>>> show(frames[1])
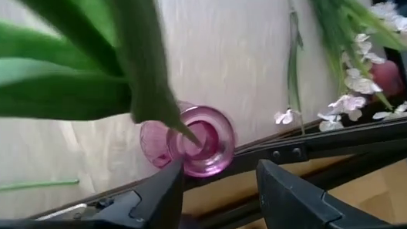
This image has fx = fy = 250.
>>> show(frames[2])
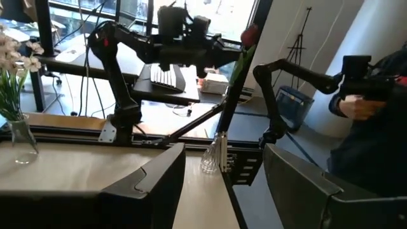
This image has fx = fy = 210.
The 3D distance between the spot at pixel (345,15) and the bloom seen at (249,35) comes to 3388 mm.
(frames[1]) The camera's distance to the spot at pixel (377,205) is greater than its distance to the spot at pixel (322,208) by 257 mm.
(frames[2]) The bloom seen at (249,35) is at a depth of 592 mm.
